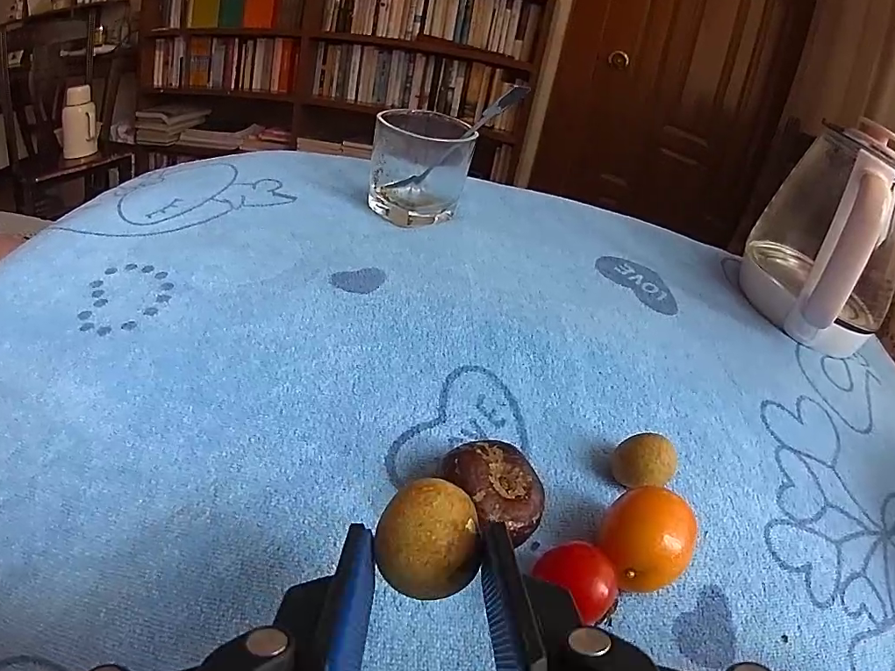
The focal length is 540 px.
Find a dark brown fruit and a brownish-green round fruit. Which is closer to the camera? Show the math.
Dark brown fruit: pixel (493, 474), depth ≈ 18.5 cm
Brownish-green round fruit: pixel (425, 537), depth ≈ 10.9 cm
Compare the depths: 10.9 < 18.5
Closer to the camera: brownish-green round fruit
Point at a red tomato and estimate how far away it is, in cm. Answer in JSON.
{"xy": [581, 568], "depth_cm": 15.8}
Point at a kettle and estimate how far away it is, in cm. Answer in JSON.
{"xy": [825, 252], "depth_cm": 31.1}
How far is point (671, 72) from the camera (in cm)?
151.0
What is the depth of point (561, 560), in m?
0.16
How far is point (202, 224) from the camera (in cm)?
32.2
